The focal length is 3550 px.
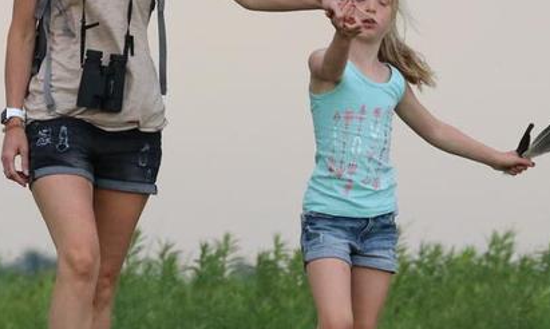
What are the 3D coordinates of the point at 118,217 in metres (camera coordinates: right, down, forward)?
(-0.74, 0.25, 16.78)

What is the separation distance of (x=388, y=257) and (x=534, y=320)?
9927 millimetres

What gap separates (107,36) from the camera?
16.4 metres

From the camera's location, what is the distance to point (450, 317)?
89.4 feet

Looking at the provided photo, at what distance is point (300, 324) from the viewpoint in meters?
28.2

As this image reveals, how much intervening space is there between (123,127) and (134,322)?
12.1 metres

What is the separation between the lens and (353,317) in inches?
679

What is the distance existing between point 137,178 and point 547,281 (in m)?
14.4

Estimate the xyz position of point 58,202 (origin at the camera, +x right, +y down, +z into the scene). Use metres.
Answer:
(-0.99, 0.17, 16.25)

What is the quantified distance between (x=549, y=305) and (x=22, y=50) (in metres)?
11.4

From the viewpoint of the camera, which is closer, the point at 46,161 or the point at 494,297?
the point at 46,161

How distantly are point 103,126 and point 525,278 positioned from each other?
581 inches

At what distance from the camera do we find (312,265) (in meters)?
16.8

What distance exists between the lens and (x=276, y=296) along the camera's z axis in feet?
98.0

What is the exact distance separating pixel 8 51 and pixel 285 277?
45.4ft

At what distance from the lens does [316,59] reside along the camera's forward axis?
17.1 meters

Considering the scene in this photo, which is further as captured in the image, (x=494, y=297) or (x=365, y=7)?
(x=494, y=297)

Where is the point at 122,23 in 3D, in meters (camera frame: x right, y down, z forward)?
(-0.71, -0.66, 16.50)

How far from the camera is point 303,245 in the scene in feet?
56.5

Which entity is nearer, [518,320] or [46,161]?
[46,161]

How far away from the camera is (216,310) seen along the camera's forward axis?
94.0 ft
